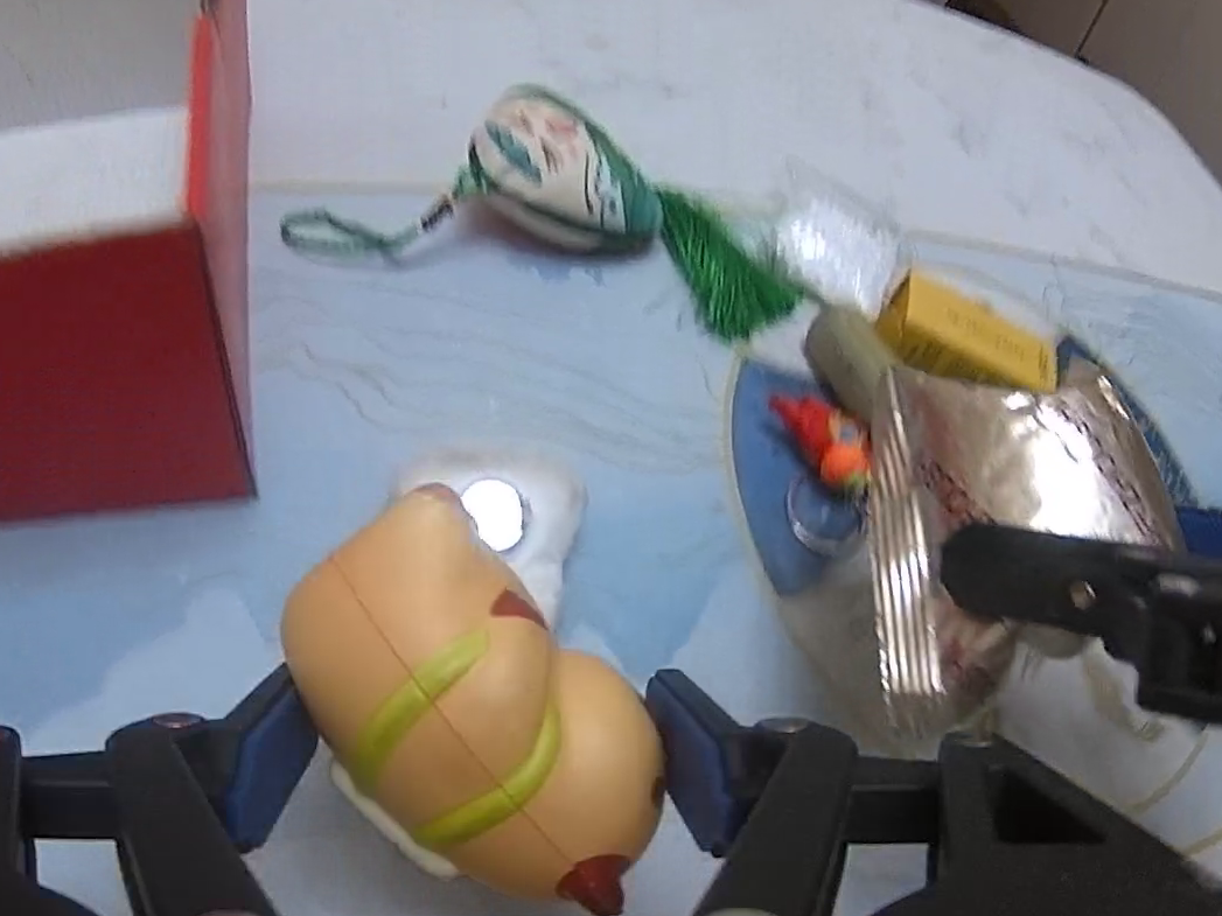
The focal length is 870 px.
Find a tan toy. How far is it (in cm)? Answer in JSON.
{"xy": [509, 752], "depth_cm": 11.9}
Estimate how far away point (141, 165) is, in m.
0.315
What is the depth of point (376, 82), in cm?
36.4
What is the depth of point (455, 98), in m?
0.361
